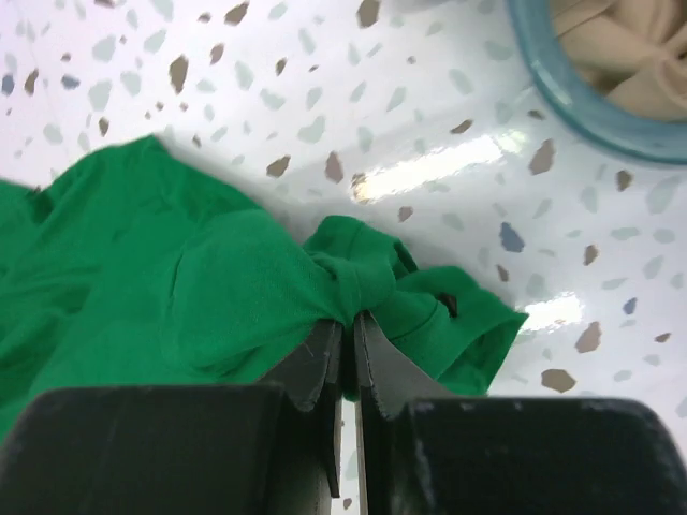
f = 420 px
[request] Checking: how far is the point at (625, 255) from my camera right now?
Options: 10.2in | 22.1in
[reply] 10.2in
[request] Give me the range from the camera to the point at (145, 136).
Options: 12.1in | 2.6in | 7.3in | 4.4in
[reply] 12.1in
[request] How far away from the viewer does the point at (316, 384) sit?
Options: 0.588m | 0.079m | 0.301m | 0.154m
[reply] 0.079m
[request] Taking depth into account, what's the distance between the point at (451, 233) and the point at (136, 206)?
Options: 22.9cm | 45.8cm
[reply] 22.9cm
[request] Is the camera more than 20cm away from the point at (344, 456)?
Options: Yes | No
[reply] No
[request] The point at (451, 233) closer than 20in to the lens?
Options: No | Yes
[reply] Yes
